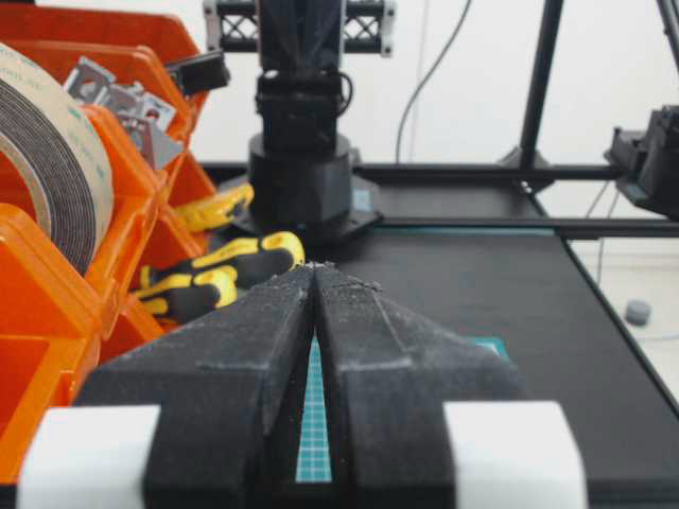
Report the point-to-point distance between the spot at pixel (403, 174) and the spot at pixel (81, 17). In centimeters, please. Answer in JSON.
=> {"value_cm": 65.2}
Report the point-to-point distance between the spot at pixel (588, 390) and the spot at pixel (502, 113). In centimeters, please. Answer in JSON.
=> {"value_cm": 206.2}
Report the point-to-point distance between the spot at pixel (412, 71) and the spot at pixel (589, 460). In centimeters, please. Answer in JSON.
=> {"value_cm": 203.0}
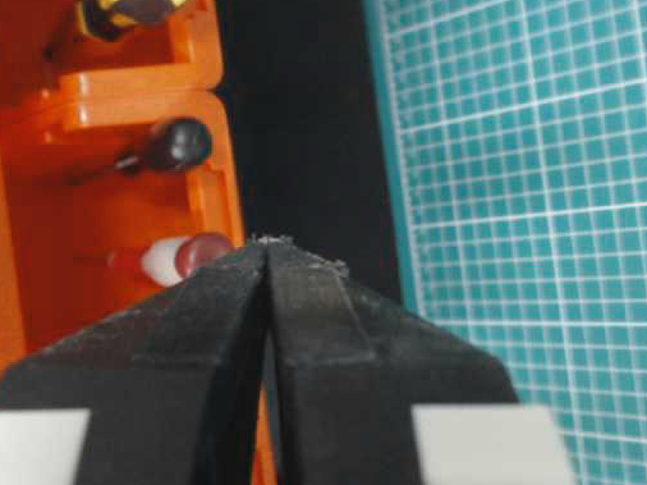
Report the point-to-point distance between the spot at pixel (569, 192) and the spot at pixel (591, 234). In centimeters, please. Answer in JSON.
=> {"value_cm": 2.1}
Report the point-to-point distance between the spot at pixel (561, 286) and the spot at pixel (440, 155). In centimeters, please. Answer in JSON.
=> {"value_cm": 8.9}
Report the point-to-point distance between the spot at pixel (404, 266) and the spot at pixel (533, 293). In centimeters, please. Answer in JSON.
=> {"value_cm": 7.6}
